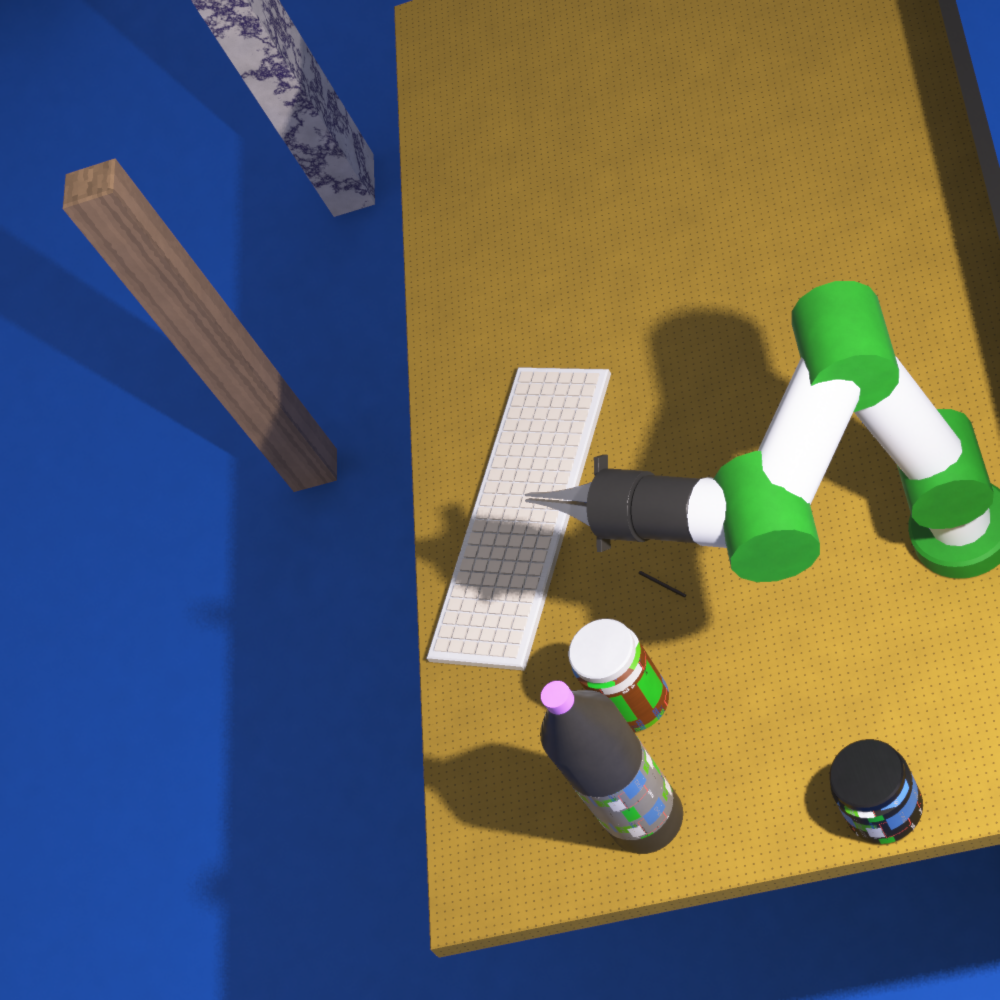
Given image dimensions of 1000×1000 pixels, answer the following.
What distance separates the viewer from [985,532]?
2371 mm

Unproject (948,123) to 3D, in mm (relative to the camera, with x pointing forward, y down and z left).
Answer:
(2753, -494, -588)

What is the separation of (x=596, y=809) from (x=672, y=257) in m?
0.857

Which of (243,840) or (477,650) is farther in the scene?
(243,840)

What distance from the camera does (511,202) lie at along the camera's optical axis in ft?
9.715

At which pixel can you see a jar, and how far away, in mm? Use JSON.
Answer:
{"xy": [619, 671], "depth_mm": 2330}

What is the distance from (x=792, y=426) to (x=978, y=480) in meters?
0.286

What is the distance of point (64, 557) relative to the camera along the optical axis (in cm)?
394.9

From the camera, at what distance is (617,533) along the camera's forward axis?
2.170 meters

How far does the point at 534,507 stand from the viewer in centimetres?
264.0

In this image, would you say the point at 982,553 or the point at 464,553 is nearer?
the point at 982,553

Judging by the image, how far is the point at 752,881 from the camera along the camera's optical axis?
2.286m

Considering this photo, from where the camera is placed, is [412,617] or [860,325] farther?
[412,617]

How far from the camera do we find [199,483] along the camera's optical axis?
154.56 inches

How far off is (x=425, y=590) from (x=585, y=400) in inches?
12.62

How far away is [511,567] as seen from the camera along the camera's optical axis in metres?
2.603

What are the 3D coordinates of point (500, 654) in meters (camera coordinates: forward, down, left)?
(2.541, 0.187, -0.001)

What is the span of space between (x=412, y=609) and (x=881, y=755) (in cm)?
149.6
